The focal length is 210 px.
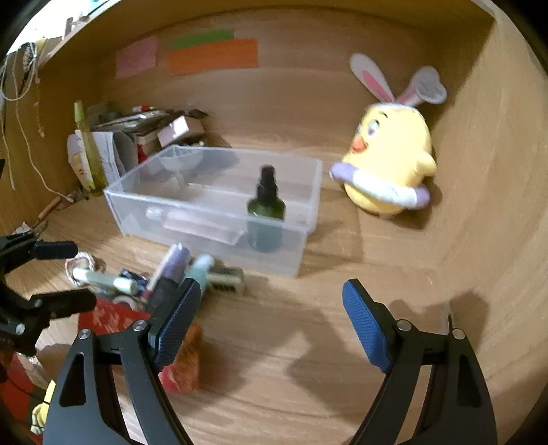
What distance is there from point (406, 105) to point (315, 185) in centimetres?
20.2

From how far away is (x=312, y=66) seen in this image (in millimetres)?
295

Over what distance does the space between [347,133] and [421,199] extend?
20.6 centimetres

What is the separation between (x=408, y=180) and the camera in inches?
9.11

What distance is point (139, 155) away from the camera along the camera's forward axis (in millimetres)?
358

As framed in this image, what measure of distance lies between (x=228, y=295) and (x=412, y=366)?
0.179 m

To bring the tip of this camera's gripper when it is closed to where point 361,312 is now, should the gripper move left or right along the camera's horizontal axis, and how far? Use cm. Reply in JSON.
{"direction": "right", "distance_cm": 4.1}

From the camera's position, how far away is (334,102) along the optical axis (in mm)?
330

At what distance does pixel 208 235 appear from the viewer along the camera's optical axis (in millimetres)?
210

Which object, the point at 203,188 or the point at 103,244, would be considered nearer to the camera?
the point at 103,244

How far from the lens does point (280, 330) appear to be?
17.3 cm

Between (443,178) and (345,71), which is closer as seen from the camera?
(443,178)

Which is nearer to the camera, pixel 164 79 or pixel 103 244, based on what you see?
pixel 103 244

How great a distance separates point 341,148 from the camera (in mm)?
384

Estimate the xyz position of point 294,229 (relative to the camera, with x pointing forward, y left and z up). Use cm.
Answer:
(17.1, -2.0, -0.2)

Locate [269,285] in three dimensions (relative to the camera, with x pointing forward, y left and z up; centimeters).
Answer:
(21.2, 0.1, -6.0)

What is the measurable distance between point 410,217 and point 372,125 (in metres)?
0.174

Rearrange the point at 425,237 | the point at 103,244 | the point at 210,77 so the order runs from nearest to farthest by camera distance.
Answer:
1. the point at 103,244
2. the point at 425,237
3. the point at 210,77

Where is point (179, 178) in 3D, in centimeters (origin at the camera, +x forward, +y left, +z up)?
(35.7, 16.6, 9.1)

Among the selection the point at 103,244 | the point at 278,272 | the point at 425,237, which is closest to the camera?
the point at 278,272

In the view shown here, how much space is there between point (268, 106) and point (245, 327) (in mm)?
375

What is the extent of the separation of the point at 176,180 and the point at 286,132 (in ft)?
0.758

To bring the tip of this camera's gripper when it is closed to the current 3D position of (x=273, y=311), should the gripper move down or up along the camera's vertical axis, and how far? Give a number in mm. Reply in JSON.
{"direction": "down", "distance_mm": 42}

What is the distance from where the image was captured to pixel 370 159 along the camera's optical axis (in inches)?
9.86

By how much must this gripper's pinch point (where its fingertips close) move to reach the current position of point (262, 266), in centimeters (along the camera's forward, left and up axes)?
(9.0, 0.9, -0.4)

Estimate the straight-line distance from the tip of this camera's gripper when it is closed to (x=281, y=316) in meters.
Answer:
0.072

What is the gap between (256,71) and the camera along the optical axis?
0.320 m
